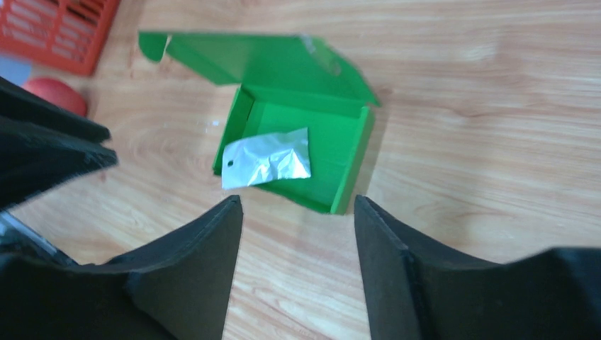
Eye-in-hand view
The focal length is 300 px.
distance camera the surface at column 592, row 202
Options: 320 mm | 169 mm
169 mm
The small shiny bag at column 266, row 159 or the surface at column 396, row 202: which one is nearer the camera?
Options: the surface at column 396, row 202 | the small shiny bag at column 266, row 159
the surface at column 396, row 202
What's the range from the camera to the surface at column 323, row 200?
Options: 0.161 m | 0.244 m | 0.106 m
0.244 m
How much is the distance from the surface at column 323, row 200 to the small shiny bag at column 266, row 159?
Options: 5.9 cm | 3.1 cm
5.9 cm
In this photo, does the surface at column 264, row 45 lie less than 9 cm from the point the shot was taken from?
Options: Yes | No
No
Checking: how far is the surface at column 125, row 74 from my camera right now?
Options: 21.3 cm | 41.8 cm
41.8 cm
